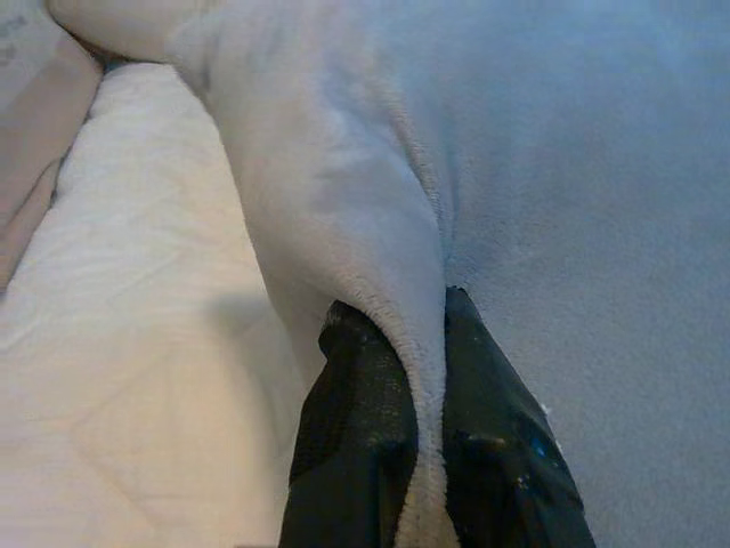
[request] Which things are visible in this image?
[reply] A dark two-fingered gripper, a soft grey-blue fabric, a white quilted surface and a pinkish-beige fabric item at the upper left are visible.
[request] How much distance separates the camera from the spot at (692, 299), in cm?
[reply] 10.1
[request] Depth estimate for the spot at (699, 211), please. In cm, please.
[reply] 11.2
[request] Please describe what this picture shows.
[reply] The picture shows a close view of two dark gripper fingers pinching a fold of soft, grey-blue fabric that lies over a white, quilted surface.
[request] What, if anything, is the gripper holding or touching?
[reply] The gripper is holding a fold of the soft grey-blue fabric between its fingers.
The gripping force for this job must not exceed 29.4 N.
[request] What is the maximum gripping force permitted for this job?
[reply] The maximum permitted gripping force is 29.4 N.
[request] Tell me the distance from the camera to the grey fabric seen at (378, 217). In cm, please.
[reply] 7.6
